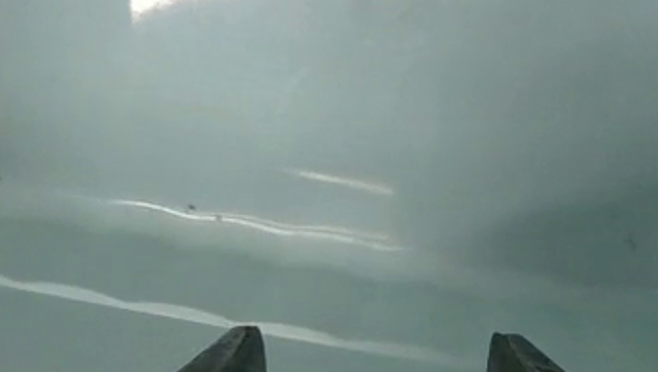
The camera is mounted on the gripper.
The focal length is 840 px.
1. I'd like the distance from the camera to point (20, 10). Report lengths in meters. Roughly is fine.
0.26 m
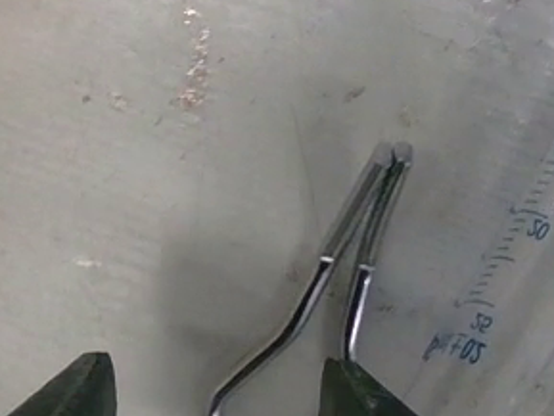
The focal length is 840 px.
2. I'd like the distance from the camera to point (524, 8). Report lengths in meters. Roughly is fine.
0.16 m
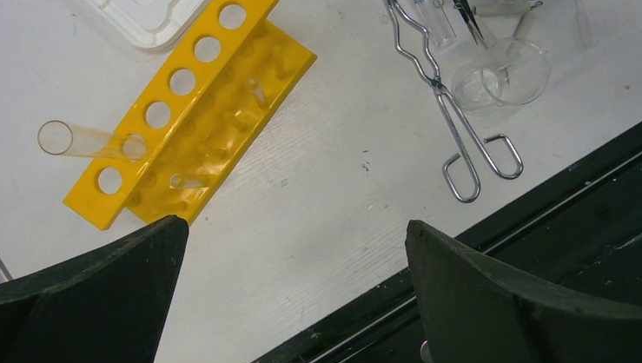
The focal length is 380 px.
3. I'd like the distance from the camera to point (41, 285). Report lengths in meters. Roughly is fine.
0.08 m
